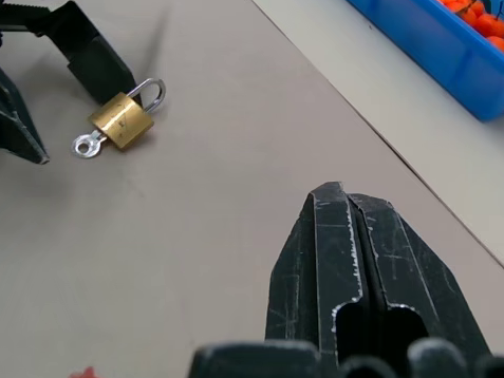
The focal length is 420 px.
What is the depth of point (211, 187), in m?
0.23
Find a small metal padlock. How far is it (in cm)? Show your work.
Position in the image: (122, 121)
Edge pixels: (107, 103), (135, 139)
Apparent size = sqrt((135 - 107)^2 + (139 - 103)^2) = 46 px
Actual size ≈ 2.3 cm
Depth = focal length * actual size / apparent size = 420 * 2.3 / 46 = 21.0 cm
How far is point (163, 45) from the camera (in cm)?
29.7
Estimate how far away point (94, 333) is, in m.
0.16
